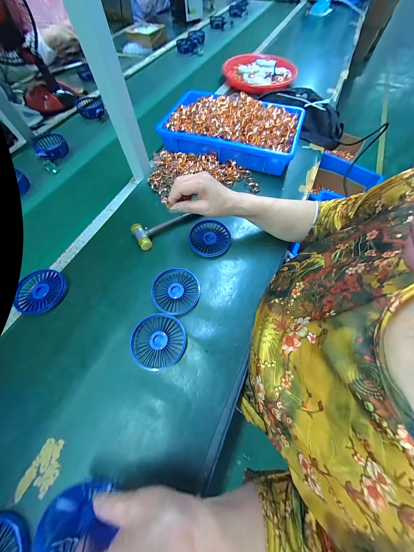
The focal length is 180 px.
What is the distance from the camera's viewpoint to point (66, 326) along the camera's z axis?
0.331 meters

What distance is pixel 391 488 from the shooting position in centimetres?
12.4

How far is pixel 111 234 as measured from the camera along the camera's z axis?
411 mm

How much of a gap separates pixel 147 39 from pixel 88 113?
571 mm

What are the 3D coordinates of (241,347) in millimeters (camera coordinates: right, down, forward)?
(58, 122, 312)

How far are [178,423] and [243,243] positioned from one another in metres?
0.342

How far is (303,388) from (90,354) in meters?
0.320

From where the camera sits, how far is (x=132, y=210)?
1.430 feet

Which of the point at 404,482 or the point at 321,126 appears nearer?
the point at 404,482

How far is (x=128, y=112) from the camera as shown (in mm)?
386

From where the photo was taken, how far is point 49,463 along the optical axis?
0.252 metres

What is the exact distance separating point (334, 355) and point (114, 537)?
26.8 centimetres

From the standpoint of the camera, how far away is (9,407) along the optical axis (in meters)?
0.278

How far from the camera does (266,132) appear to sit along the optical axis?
1.512ft

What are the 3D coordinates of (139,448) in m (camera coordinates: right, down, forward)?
(-0.095, 0.245, 0.260)

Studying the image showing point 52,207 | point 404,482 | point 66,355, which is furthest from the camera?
point 52,207

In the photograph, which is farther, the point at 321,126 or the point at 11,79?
the point at 11,79

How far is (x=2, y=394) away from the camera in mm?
288

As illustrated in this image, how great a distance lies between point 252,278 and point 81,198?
517 millimetres

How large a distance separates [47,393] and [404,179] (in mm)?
567

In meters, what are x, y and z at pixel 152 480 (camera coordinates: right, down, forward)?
(-0.072, 0.272, 0.244)

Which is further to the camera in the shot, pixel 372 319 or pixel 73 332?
pixel 73 332

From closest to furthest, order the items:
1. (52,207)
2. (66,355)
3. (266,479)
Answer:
(266,479), (66,355), (52,207)
